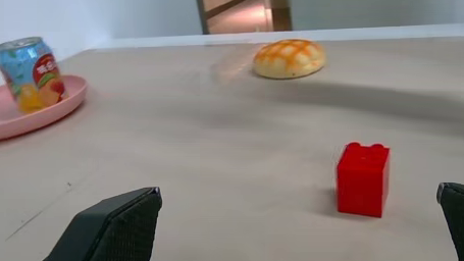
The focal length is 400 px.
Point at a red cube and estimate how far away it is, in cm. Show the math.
Location: (363, 165)
Edges: (360, 214), (364, 146)
Size in the image = √((364 − 360)² + (214 − 146)²) = 68 px
True size ≈ 4.7 cm
Distance from the camera = focal length × true size ÷ size in the image = 400 × 4.7 ÷ 68 = 27.6 cm
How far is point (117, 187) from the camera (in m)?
0.354
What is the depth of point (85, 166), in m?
0.396
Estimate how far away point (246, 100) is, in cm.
49.4
